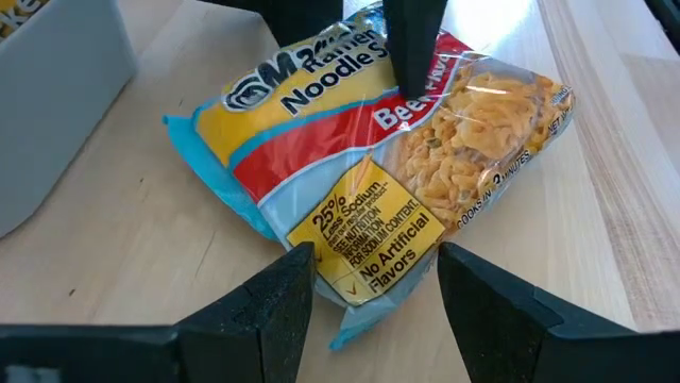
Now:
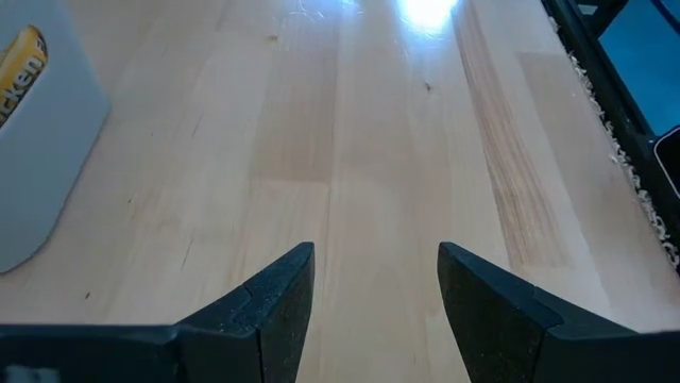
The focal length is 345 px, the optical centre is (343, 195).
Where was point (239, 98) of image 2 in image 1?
hidden
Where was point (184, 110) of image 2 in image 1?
[223, 78]
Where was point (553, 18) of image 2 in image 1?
[659, 21]
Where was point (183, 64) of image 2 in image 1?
[227, 29]
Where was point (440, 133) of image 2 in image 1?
hidden
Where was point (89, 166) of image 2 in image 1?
[104, 130]
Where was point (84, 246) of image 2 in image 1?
[80, 225]
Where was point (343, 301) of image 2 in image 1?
[406, 340]
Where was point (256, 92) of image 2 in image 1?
hidden
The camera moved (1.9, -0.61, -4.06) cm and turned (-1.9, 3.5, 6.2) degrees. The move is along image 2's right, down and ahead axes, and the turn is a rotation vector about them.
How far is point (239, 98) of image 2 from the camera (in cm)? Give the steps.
Same point in image 1: hidden, so can't triangulate
Depth by eye ~ 22.3 cm
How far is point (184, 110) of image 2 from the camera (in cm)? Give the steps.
Same point in image 1: (223, 78)
Lens distortion: small
With the camera's turn undone = (223, 78) rotated by (1.9, -3.5, -6.2) degrees = (184, 77)
Disparity in y = 77 - 110 = -33 px
Pixels from centre = 77 - 195 = -118 px
Depth = (focal length * move down - pixels from centre * move ahead) / disparity = (345 * (-0.61) - (-118) * (-4.06)) / (-33) = (-210.45 - 479.08) / (-33) = -689.53 / (-33) = 20.9 cm
